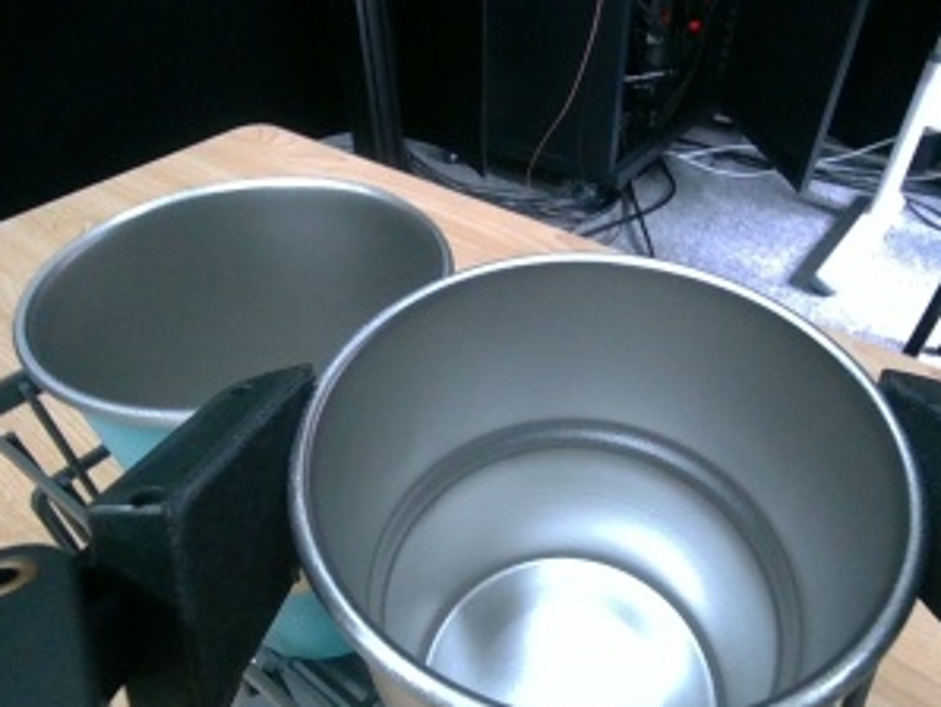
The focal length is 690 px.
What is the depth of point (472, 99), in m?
1.658
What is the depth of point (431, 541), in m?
0.116
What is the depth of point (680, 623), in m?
0.122
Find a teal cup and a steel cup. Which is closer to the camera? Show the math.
Teal cup: at (213, 298), depth ~ 17.6 cm
Steel cup: at (595, 629), depth ~ 12.2 cm
Comparison: 12.2 < 17.6
Closer: steel cup
